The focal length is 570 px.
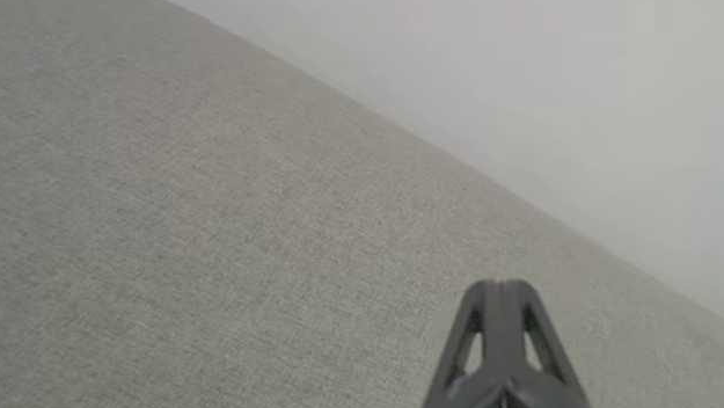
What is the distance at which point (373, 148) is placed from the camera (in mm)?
438

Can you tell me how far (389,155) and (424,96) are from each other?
0.779 ft

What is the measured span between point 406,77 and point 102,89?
1.145ft

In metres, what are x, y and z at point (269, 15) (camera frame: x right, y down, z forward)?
(-0.095, -0.202, 0.653)

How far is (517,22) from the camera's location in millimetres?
588

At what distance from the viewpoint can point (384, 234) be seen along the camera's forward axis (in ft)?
1.144

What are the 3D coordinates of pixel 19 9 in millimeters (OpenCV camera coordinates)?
(-214, -124, 419)

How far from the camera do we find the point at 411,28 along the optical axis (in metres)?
0.621

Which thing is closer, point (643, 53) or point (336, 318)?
point (336, 318)

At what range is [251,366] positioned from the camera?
0.247 metres

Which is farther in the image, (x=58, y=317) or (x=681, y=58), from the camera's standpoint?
(x=681, y=58)

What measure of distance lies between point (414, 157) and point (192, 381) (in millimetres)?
266

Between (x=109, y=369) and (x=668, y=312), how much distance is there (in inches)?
15.02

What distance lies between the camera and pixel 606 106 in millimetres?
602

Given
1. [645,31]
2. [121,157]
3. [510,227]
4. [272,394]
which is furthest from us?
[645,31]

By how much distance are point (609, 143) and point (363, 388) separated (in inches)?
19.25

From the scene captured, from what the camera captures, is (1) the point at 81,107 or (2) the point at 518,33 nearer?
(1) the point at 81,107

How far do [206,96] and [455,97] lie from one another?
317 mm

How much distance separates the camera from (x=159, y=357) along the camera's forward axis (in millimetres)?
239

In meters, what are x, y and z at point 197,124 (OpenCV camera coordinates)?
(-0.095, -0.047, 0.372)

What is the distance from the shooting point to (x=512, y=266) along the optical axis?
0.371 m

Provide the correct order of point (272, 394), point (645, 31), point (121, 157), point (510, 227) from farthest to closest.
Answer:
point (645, 31)
point (510, 227)
point (121, 157)
point (272, 394)

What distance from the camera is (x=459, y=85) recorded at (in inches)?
25.08
